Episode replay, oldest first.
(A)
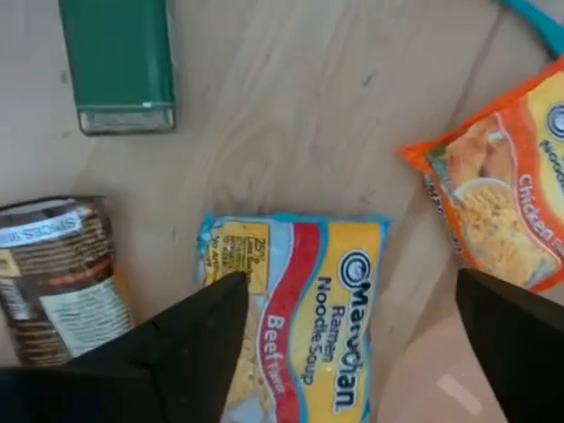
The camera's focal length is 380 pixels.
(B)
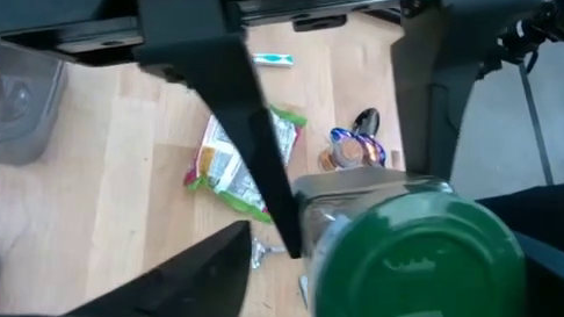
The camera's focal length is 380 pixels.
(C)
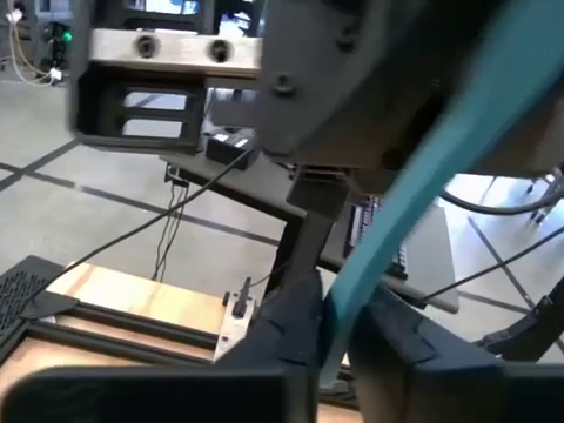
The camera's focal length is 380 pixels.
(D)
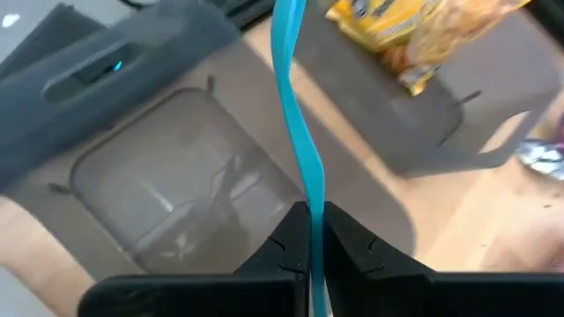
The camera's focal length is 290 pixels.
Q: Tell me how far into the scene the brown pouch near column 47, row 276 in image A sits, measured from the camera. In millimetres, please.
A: 200 millimeters.
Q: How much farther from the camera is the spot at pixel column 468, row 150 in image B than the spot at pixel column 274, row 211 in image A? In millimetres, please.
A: 1615 millimeters.
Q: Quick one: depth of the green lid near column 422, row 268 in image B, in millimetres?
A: 69 millimeters.
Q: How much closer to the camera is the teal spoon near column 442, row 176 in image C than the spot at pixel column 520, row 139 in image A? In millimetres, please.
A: 161 millimeters.
